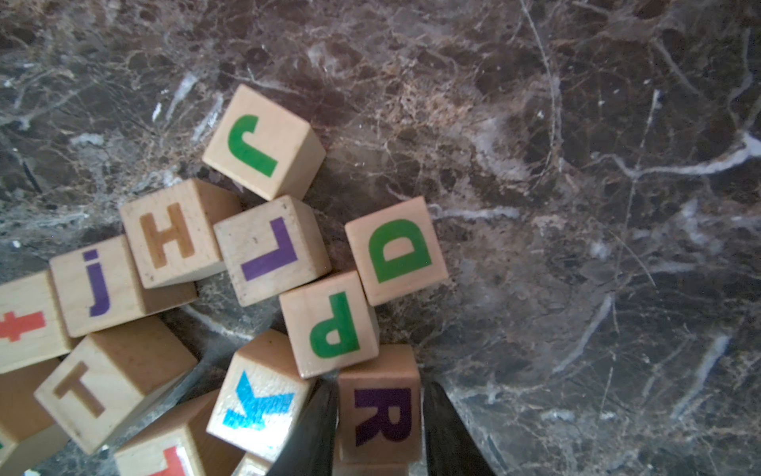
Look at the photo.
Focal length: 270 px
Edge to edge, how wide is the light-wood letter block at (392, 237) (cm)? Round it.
Looks like 3cm.
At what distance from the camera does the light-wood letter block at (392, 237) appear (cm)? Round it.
9cm, roughly.
